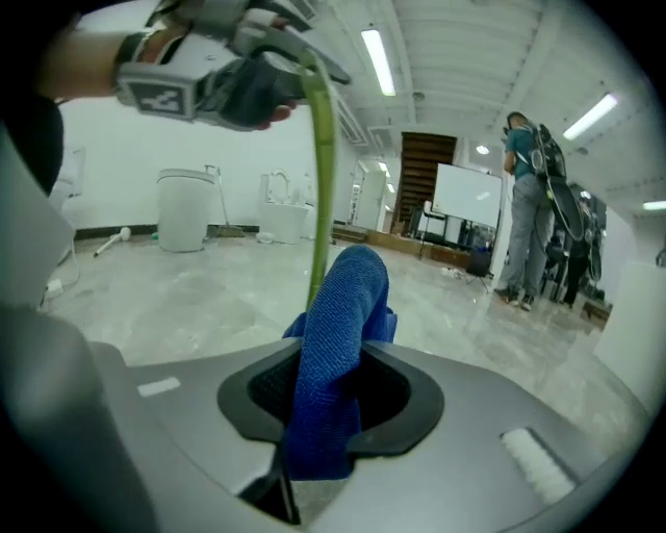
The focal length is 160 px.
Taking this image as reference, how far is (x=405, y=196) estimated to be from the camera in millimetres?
4430

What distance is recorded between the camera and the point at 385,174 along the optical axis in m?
4.380

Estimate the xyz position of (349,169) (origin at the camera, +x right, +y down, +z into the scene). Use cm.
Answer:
(41.6, -246.1, 386.2)

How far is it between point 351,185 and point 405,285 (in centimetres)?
402.9

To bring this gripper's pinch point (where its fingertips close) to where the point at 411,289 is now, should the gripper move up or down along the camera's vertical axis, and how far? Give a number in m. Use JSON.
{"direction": "down", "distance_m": 0.108}

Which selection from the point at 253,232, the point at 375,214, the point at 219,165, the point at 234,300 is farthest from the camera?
the point at 375,214

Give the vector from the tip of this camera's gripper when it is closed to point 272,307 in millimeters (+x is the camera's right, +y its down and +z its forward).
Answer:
(-179, 88, 342)

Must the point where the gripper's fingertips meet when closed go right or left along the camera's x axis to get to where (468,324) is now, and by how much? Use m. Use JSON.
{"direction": "right", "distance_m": 0.567}

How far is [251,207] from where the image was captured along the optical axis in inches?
72.82

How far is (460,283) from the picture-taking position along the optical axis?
3.849ft

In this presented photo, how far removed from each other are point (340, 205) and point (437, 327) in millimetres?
3920

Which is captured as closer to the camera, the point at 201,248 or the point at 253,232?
the point at 201,248

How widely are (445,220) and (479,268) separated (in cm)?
174.3

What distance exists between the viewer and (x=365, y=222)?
4.921 meters

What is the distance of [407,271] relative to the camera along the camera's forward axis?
1.293m

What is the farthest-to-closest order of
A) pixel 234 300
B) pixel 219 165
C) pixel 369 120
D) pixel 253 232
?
pixel 369 120 → pixel 253 232 → pixel 219 165 → pixel 234 300

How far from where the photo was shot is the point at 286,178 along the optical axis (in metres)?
1.673

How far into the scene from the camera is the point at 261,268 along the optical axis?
2.499 feet

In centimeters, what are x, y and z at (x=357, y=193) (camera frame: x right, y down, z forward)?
(79.9, -227.6, 500.0)

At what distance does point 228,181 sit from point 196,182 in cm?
108.2

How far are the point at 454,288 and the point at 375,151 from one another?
173.86 inches

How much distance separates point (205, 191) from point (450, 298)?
1531mm

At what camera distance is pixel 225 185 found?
57.55 inches

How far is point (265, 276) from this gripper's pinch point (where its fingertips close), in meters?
0.637

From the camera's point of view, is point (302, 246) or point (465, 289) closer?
point (465, 289)

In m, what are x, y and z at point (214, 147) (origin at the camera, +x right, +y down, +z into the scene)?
(-1.236, -1.186, 1.195)

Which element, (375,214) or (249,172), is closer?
(249,172)
